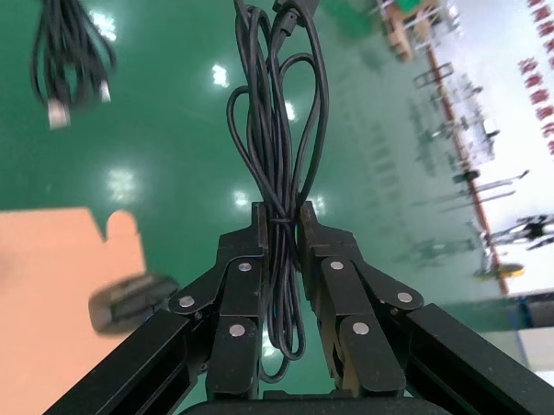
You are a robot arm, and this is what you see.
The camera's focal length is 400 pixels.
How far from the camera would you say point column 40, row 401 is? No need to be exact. 409 millimeters
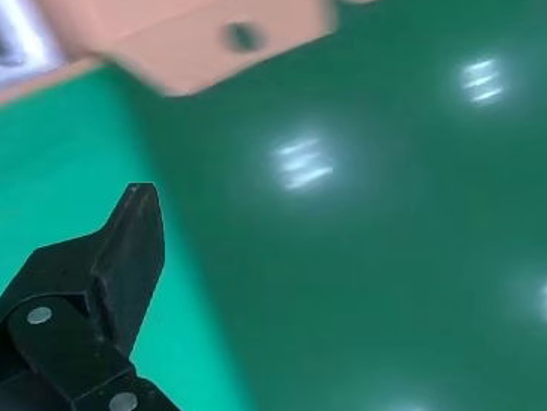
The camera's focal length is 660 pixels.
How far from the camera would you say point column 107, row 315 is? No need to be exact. 117 millimeters
